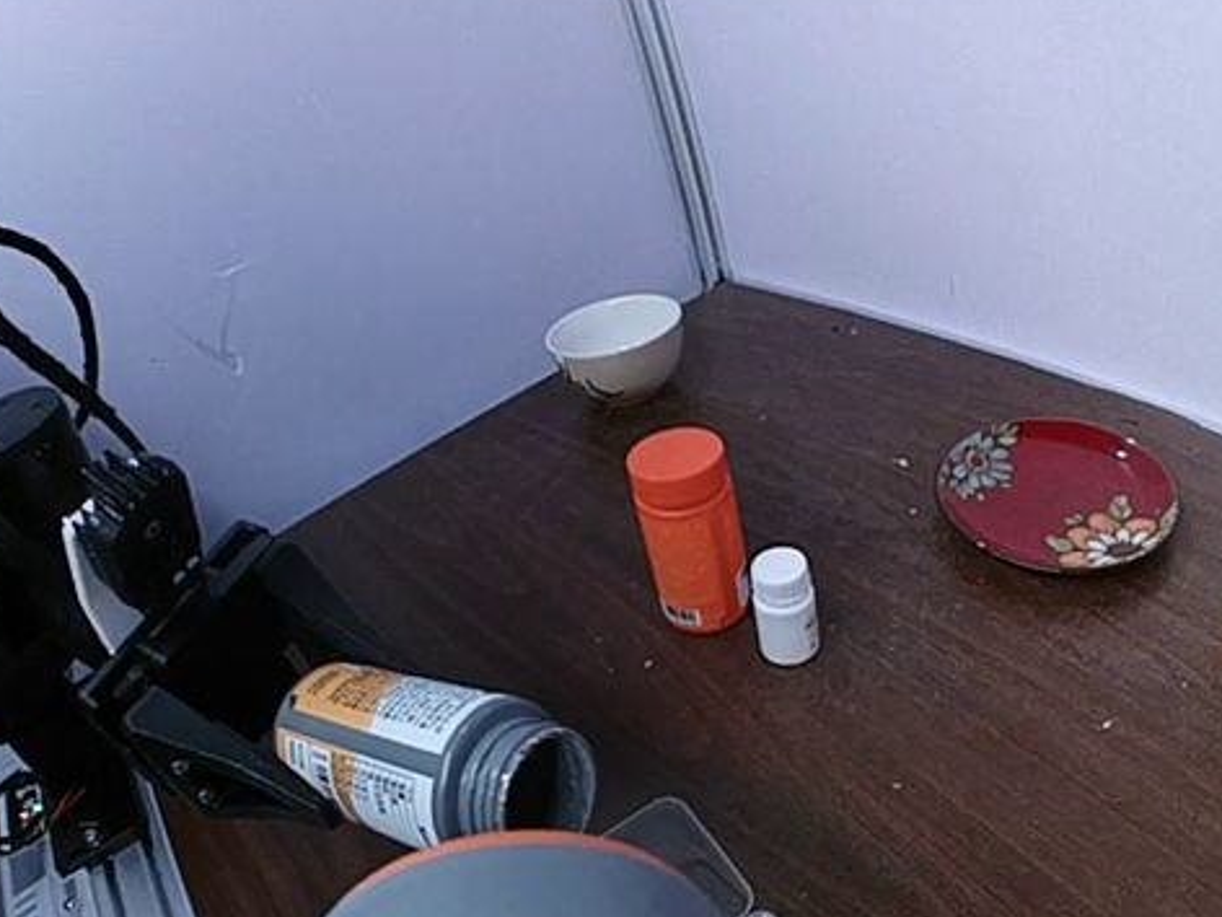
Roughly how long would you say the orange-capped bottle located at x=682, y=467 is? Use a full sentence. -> The longest visible dimension of the orange-capped bottle located at x=682, y=467 is 115 mm.
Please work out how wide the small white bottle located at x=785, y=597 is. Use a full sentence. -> A grasp on the small white bottle located at x=785, y=597 requires a jaw opening of about 32 mm.
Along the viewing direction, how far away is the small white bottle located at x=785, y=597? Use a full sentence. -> The distance between the lens and the small white bottle located at x=785, y=597 is 427 mm.
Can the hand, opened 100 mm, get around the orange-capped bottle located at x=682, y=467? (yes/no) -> Yes.
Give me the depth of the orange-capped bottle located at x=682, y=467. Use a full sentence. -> The camera's distance to the orange-capped bottle located at x=682, y=467 comes out to 434 mm.
